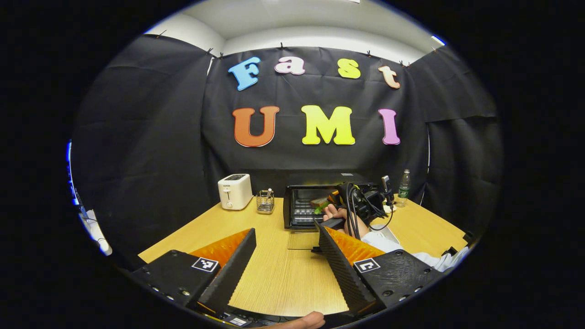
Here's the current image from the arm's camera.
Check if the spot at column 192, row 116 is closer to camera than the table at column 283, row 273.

nope

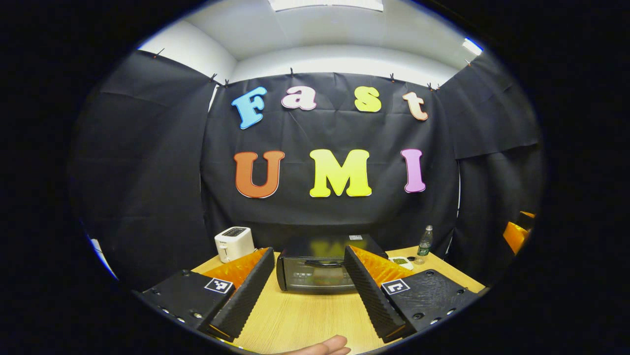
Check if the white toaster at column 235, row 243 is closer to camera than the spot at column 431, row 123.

yep

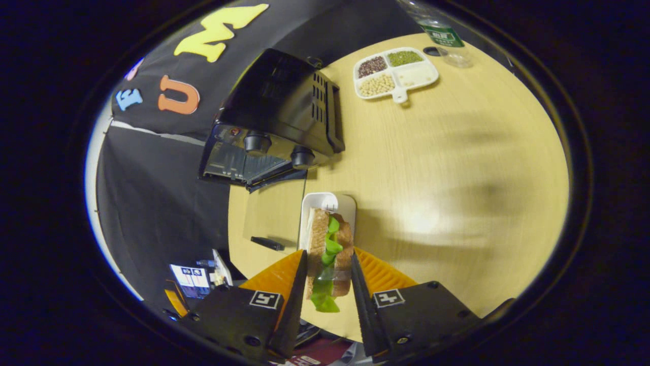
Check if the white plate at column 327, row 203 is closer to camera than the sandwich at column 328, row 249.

nope

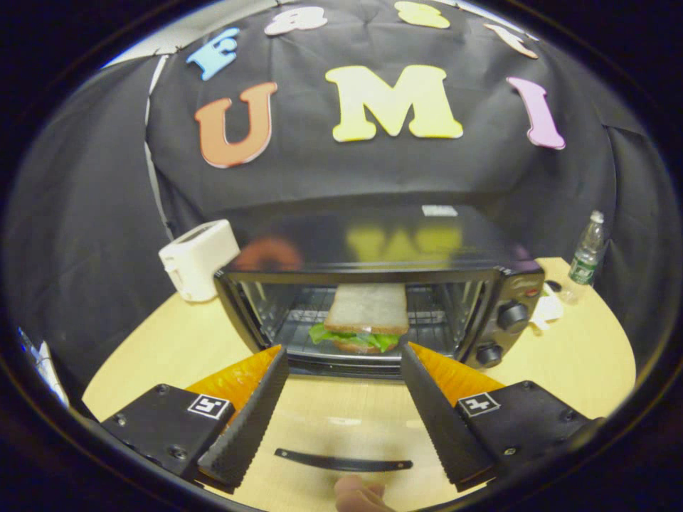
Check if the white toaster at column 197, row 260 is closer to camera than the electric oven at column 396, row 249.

nope

